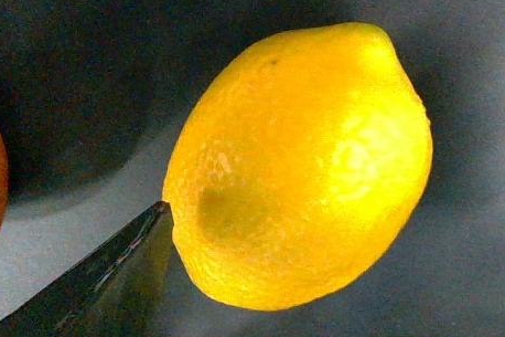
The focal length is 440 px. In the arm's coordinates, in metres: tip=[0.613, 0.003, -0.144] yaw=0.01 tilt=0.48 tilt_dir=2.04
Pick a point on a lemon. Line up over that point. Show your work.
Lemon: at (298, 168)
Where the gripper would land: (347, 220)
Gap right in the image ~ -0.009 m
Gap up in the image ~ 0.013 m
Image right, in the arm's axes = (cos(yaw), sin(yaw)) = (cos(0.01), sin(0.01)) = (1.000, 0.010)
Image up, in the arm's axes = (-sin(yaw), cos(yaw)) = (-0.010, 1.000)
Move = gap right * image right + gap up * image up = -0.009 * (1.000, 0.010) + 0.013 * (-0.010, 1.000) = (-0.009, 0.013) m
Goal = tip + move = (0.613, 0.003) + (-0.009, 0.013) = (0.604, 0.016) m
Distance to move = sqrt((-0.009)**2 + 0.013**2) = 0.016 m
Lined up before the move (within 0.02 m)? 0.016 < 0.02, so yes
